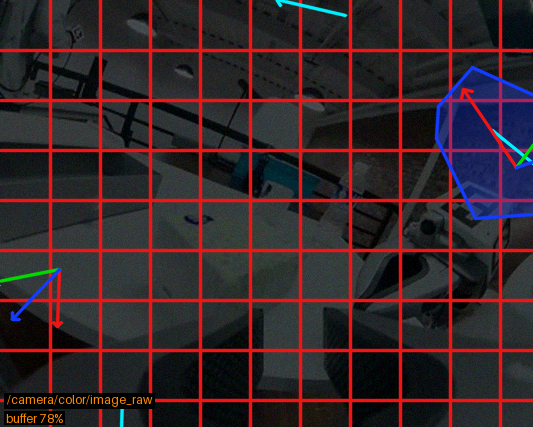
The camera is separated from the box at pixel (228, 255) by 152 mm.
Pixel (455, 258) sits 161 mm from the camera.
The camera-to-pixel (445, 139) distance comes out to 1720 mm.
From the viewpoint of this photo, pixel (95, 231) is 225 mm away.
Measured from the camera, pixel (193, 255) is 150 mm away.
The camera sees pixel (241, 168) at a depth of 1011 mm.
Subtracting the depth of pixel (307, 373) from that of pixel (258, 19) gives 2478 mm.
